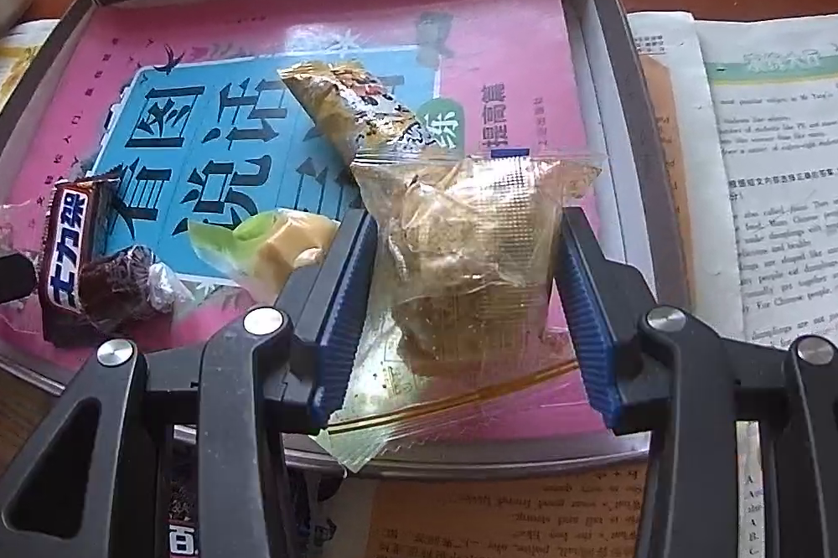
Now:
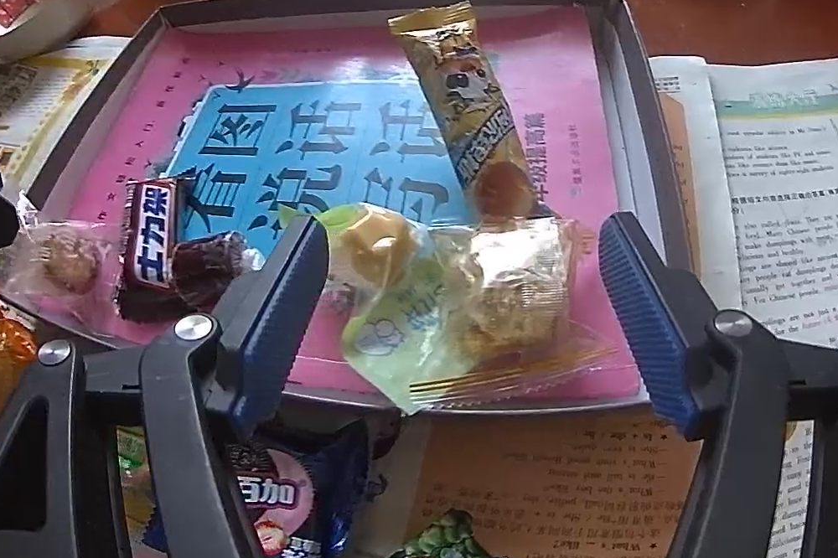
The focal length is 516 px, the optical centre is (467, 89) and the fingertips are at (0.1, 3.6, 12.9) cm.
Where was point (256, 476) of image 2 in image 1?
[186, 526]
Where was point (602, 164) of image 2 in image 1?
[573, 143]
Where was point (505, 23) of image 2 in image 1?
out of view
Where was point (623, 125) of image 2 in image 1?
[598, 95]
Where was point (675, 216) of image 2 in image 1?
[662, 204]
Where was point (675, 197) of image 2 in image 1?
[661, 180]
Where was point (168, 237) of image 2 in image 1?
[80, 253]
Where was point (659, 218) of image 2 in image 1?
[642, 206]
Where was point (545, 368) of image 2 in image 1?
[508, 394]
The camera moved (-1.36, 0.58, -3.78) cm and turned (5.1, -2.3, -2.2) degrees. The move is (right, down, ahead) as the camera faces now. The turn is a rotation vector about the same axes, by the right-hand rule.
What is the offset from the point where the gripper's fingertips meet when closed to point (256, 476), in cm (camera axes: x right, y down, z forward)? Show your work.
Match in image 1: (186, 526)
Lens distortion: too large to triangulate
Depth ≈ 12.0 cm
Right of the camera ≈ -6.8 cm
Down from the camera ≈ 12.4 cm
From the fingertips = (right, down, depth) - fingertips = (-6.8, 12.4, 12.0) - (0.1, 3.6, 12.9) = (-6.9, 8.8, -0.9) cm
Between the fingers? no
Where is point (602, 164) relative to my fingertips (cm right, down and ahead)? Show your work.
Match in image 1: (573, 143)
Lens distortion: small
Corrected for the turn = (573, 143) rotated by (-5.1, 2.3, 2.2) degrees = (593, 195)
Disparity in y = 195 - 164 = 31 px
Pixels from centre = 195 - 89 = 106 px
Depth = (focal length · move down - pixels from centre · move ahead) / disparity = (516 · 0.58 - 106 · (-3.78)) / 31 = (299.28 - (-400.68)) / 31 = 699.96 / 31 = 22.6 cm
Right of the camera ≈ 6.1 cm
Down from the camera ≈ 3.4 cm
From the fingertips = (right, down, depth) - fingertips = (6.1, 3.4, 22.6) - (0.1, 3.6, 12.9) = (6.0, -0.2, 9.7) cm
Between the fingers? no
